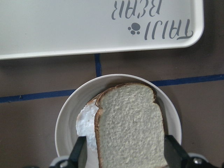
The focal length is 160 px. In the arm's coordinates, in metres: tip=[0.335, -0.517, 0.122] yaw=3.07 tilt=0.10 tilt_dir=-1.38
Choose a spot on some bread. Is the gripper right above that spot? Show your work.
Bread: at (129, 126)
Where the gripper would land: (122, 125)
Offset right in the picture: about 0.010 m
Offset up in the picture: about -0.002 m
Picture right, in the arm's axes = (cos(yaw), sin(yaw)) = (cos(3.07), sin(3.07)) = (-0.997, 0.072)
Picture up, in the arm's axes = (-sin(yaw), cos(yaw)) = (-0.072, -0.997)
Move = offset right * picture right + offset up * picture up = 0.010 * (-0.997, 0.072) + (-0.002) * (-0.072, -0.997) = (-0.010, 0.003) m
Goal = tip + move = (0.335, -0.517) + (-0.010, 0.003) = (0.325, -0.514) m
Length of the move = sqrt((-0.010)^2 + 0.003^2) = 0.010 m
Lined up (within 0.02 m)? 0.010 < 0.02, so yes
